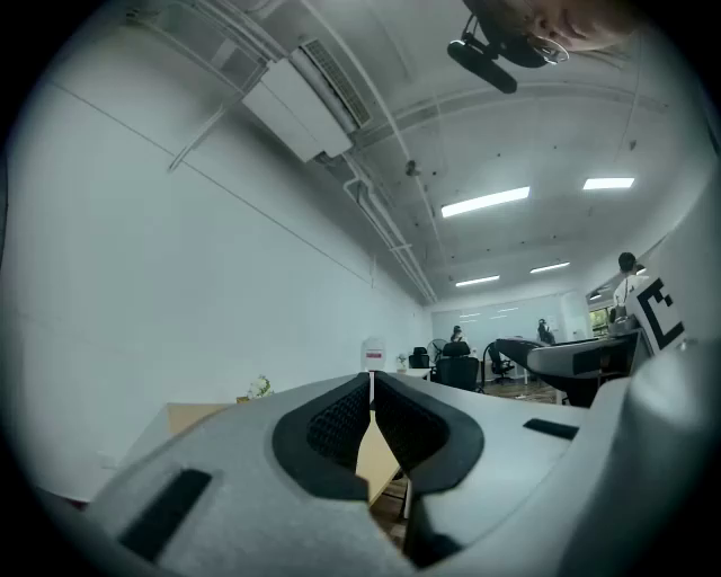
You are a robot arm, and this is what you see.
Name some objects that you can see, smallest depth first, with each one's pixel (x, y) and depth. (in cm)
- green potted plant: [260, 388]; 70.1 cm
- black office chair: [456, 369]; 173.8 cm
- ceiling light: [456, 209]; 193.3 cm
- white bottle: [374, 347]; 205.6 cm
- green potted plant: [401, 360]; 298.0 cm
- black office chair: [419, 358]; 366.9 cm
- black fan: [435, 348]; 479.7 cm

